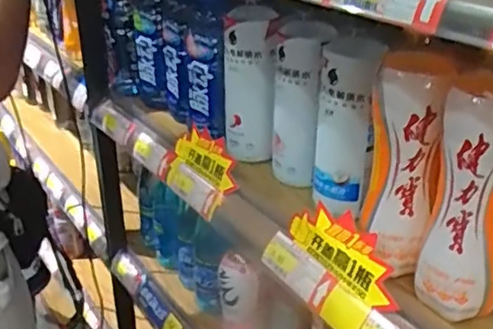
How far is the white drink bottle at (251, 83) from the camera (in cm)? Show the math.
Endpoints: (252, 4), (244, 162)
Physical size: about 18.9 cm
Size in the image = sqrt((252 - 244)^2 + (162 - 4)^2) = 158 px
Focal length: about 580 px
Depth = focal length * physical size / size in the image = 580 * 18.9 / 158 = 69.4 cm
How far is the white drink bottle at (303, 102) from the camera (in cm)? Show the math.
Endpoints: (310, 19), (281, 183)
Physical size: about 18.5 cm
Size in the image = sqrt((310 - 281)^2 + (183 - 19)^2) = 167 px
Depth = focal length * physical size / size in the image = 580 * 18.5 / 167 = 64.3 cm
